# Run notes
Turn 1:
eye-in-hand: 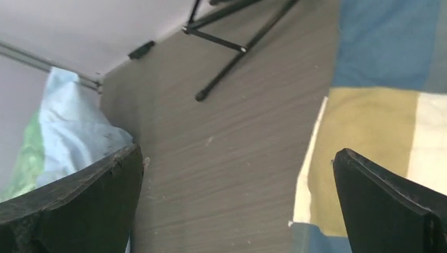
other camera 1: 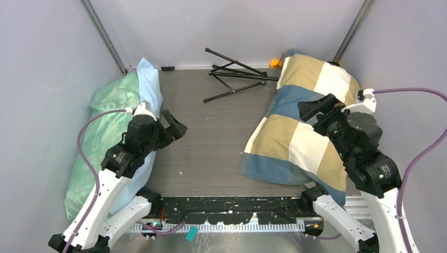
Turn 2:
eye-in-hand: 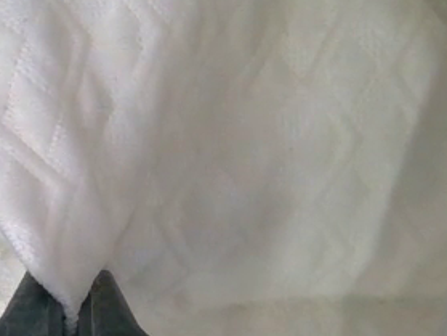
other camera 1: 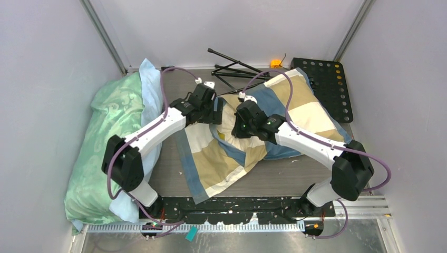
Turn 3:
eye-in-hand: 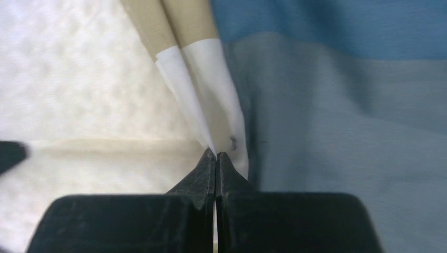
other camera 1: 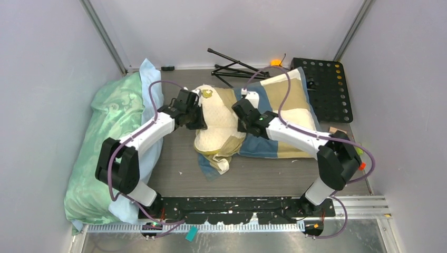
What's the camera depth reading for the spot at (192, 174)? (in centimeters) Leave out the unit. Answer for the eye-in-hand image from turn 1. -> 68.3
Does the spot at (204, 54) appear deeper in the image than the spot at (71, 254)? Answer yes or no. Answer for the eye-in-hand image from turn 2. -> yes
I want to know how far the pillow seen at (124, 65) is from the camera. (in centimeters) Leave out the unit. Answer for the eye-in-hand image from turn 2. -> 13.2
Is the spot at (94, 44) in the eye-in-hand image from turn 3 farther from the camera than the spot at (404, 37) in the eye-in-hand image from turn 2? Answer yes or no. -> no
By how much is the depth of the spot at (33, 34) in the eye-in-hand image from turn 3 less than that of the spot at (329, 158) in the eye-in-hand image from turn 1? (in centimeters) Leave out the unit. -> 26.0
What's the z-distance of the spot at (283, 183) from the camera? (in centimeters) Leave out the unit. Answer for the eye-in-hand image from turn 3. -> 15.8
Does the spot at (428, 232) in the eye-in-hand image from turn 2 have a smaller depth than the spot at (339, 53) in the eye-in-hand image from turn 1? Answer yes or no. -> yes
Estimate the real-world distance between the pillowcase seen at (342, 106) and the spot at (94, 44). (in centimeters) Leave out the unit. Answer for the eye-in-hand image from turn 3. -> 16.6
